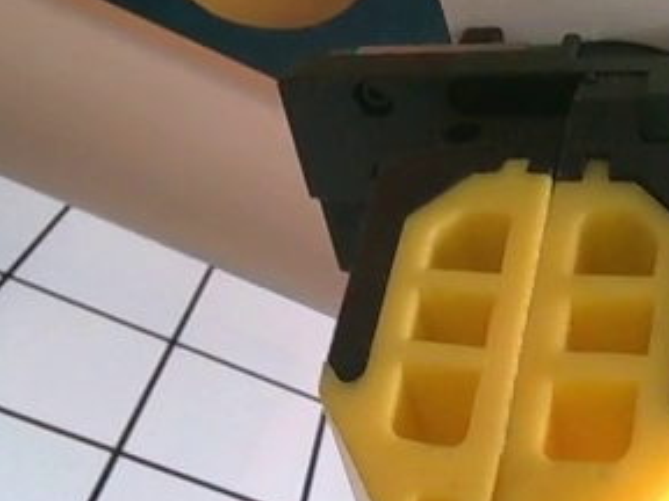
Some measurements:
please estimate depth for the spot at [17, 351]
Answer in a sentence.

The picture puts the spot at [17, 351] at a depth of 51.8 cm.

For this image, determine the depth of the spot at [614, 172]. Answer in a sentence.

The spot at [614, 172] lies at roughly 12.1 cm from the camera.

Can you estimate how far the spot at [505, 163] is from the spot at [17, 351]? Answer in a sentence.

Measured in 3D, the distance from the spot at [17, 351] to the spot at [505, 163] is 43.9 cm.

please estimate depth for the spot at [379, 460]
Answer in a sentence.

The distance from the camera to the spot at [379, 460] is 10.9 cm.

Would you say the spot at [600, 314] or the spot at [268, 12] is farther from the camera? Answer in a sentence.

Seen from the camera, of the spot at [600, 314] and the spot at [268, 12] the further one is the spot at [268, 12].

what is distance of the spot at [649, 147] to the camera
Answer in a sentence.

From the viewpoint of this photo, the spot at [649, 147] is 12.1 cm away.

